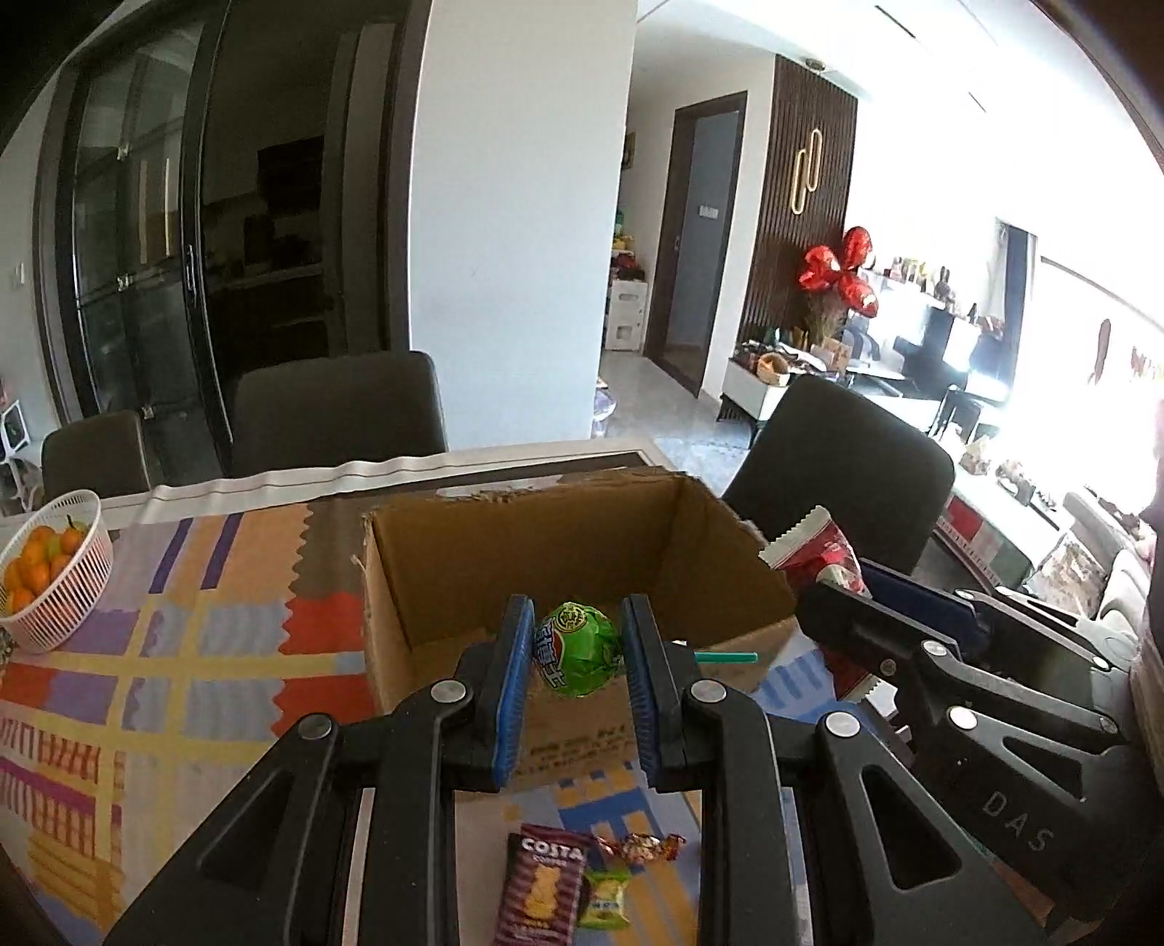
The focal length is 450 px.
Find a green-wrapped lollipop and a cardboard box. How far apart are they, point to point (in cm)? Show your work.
Green-wrapped lollipop: pixel (575, 642), depth ~ 11.5 cm
Cardboard box: pixel (596, 540), depth ~ 33.4 cm
Gap across the image ~ 1.6 cm
Depth gap = 33.4 - 11.5 = 21.9 cm
Total distance = sqrt(gap across the image**2 + depth gap**2) = sqrt(1.6**2 + 21.9**2) = 22.0 cm
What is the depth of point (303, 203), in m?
2.249
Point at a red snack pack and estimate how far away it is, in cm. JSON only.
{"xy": [547, 865], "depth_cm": 20.3}
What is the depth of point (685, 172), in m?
2.681
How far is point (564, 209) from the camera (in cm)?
109.5
